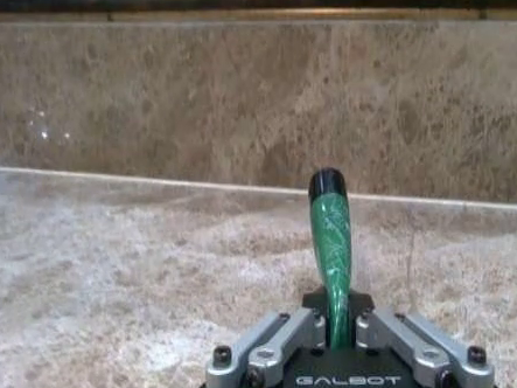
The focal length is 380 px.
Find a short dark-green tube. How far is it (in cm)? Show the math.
Pixel: (330, 246)
Endpoints: (317, 259), (352, 256)
Size in the image = sqrt((352 - 317)**2 + (259 - 256)**2) = 35 px
Real size ~ 1.9 cm
Depth = focal length * real size / size in the image = 380 * 1.9 / 35 = 20.6 cm
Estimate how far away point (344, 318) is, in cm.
18.2
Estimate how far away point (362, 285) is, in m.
0.259
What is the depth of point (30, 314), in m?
0.240
